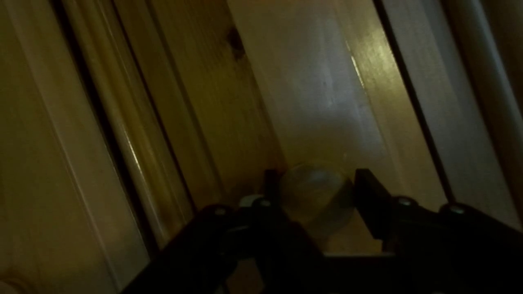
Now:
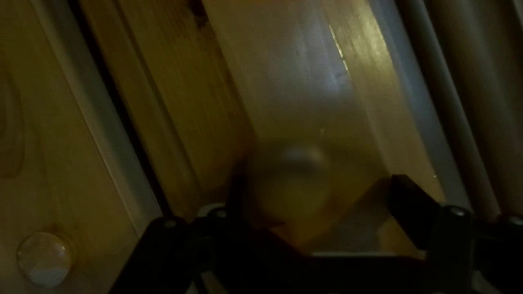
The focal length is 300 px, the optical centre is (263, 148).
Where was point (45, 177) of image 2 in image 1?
[2, 206]
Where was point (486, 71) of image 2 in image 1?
out of view
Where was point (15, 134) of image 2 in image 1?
out of view
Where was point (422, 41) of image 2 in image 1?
[477, 54]
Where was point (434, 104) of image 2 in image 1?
[489, 131]
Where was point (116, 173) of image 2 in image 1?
[93, 204]
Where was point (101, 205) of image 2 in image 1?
[72, 244]
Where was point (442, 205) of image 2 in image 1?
on the gripper
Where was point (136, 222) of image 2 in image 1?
[115, 267]
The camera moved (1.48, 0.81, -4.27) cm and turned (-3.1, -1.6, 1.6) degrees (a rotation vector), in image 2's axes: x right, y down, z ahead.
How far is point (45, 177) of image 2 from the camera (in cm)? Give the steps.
In image 1: (2, 206)
Lens distortion: small
Without the rotation = (2, 206) rotated by (3.1, 1.6, -1.6) degrees = (20, 195)
Parallax in x = 20 - 45 = -25 px
Pixels from centre = 20 - 263 = -243 px
Depth = (focal length * move right - pixels from centre * move ahead) / parallax = (300 * 1.48 - (-243) * (-4.27)) / (-25) = (444 - 1037.61) / (-25) = -593.61 / (-25) = 23.7 cm
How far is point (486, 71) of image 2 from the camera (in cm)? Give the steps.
In image 1: out of view, so can't triangulate
Depth ~ 18.1 cm
